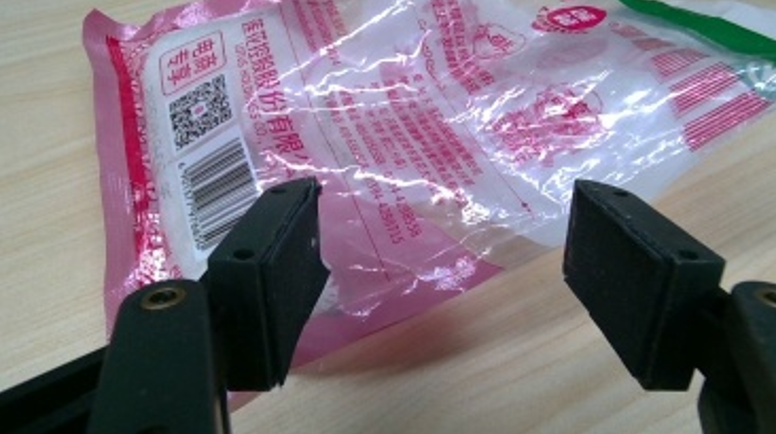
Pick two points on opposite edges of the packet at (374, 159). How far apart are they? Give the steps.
Physical span ~ 18.6 cm
Opposite edges: (103, 181), (732, 131)
Span in the image = sqrt((732 - 103)**2 + (181 - 131)**2) = 631 px
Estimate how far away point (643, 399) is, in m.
0.123
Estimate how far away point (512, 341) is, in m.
0.131
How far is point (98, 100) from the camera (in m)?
0.158
